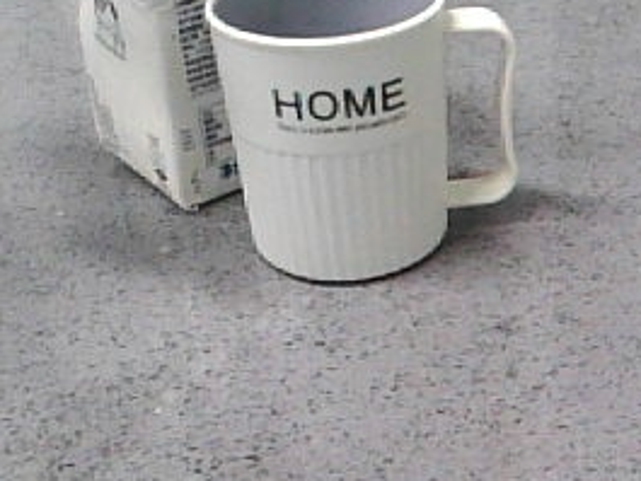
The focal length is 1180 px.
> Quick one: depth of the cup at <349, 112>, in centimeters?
37.4 centimeters
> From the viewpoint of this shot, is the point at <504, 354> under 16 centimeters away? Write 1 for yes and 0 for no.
0
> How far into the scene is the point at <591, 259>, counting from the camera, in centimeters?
41.9 centimeters
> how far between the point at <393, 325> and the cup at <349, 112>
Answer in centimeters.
7.4 centimeters
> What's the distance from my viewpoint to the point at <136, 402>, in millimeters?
380 millimeters
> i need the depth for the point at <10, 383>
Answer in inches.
15.7 inches
